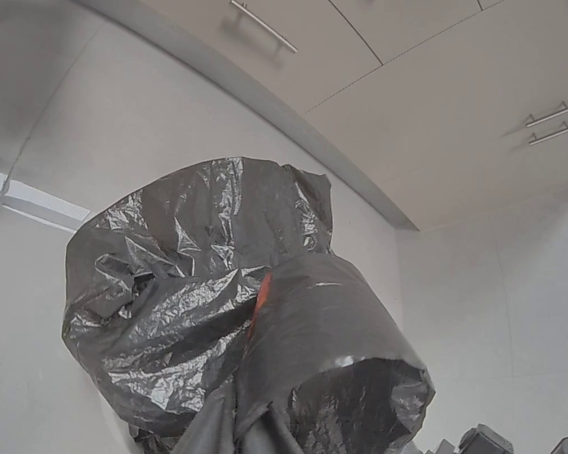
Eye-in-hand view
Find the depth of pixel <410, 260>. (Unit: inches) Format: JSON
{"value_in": 46.7}

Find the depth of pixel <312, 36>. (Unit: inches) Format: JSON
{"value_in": 19.8}

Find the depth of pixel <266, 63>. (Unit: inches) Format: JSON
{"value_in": 22.1}

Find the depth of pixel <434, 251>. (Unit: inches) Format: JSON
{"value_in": 44.4}

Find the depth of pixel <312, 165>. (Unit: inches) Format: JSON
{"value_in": 35.2}

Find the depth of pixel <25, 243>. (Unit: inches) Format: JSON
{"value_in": 11.3}

